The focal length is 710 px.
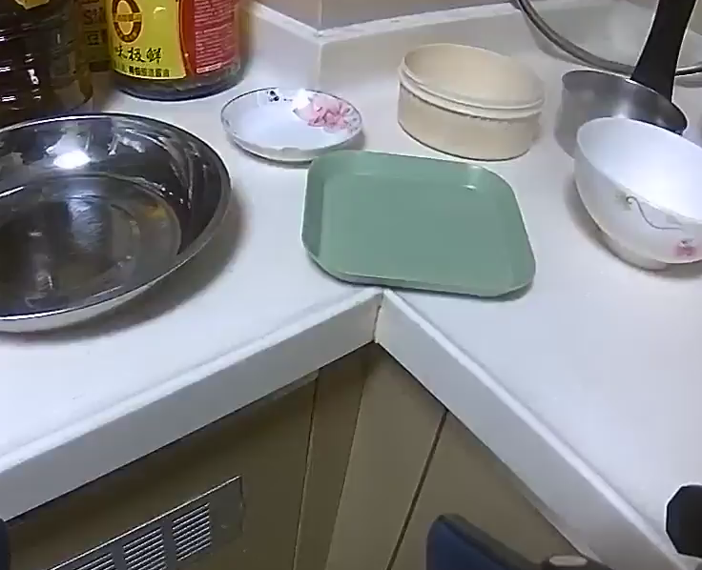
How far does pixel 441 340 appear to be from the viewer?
14.56 inches

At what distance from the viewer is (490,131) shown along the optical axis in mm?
510

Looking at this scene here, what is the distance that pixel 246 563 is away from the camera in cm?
53.8

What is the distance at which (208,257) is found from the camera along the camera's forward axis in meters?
0.402

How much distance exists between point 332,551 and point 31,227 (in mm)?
411

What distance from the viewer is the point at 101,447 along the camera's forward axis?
0.312 meters

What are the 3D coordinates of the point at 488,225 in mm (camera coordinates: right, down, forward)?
(90, -39, 455)

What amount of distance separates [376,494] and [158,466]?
0.202 meters

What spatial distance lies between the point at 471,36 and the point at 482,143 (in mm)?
195

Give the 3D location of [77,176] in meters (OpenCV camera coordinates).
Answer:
(-0.181, -0.076, 0.445)

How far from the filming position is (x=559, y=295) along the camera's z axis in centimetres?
41.3

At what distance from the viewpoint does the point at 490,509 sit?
16.13 inches

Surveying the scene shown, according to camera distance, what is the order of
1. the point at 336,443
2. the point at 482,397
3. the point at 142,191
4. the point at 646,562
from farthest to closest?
the point at 336,443, the point at 142,191, the point at 482,397, the point at 646,562

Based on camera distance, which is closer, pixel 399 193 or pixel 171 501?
pixel 171 501

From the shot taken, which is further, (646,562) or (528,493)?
(528,493)

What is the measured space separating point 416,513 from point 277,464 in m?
0.108

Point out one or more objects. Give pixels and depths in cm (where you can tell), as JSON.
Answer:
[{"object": "white flowered bowl", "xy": [658, 191]}, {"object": "beige round bowl", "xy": [469, 100]}, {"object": "steel basin", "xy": [52, 217], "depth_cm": 41.1}, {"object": "green square plate", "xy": [417, 224], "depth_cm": 44.4}, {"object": "small flowered saucer", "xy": [291, 124], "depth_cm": 53.7}]

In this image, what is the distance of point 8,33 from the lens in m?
0.424
